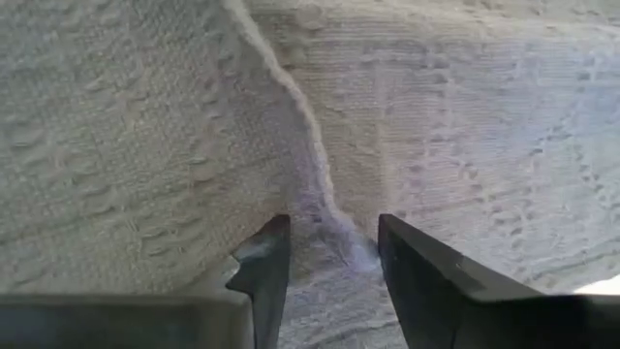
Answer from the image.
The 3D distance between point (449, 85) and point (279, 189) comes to 82mm.
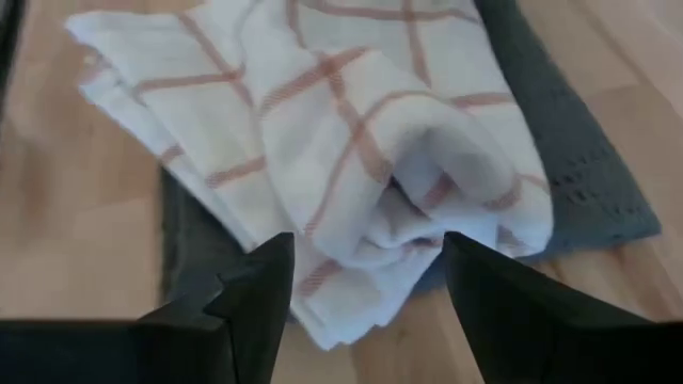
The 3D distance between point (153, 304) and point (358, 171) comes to 127mm.
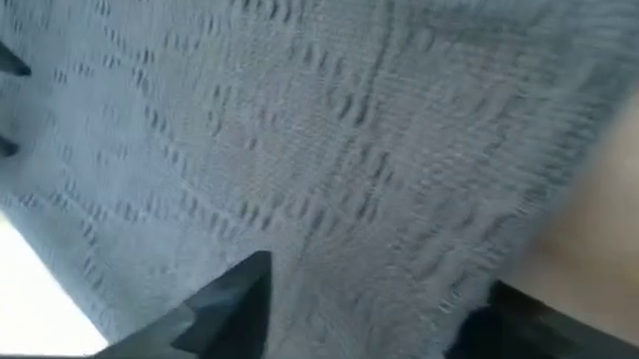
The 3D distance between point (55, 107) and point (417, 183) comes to 180mm.
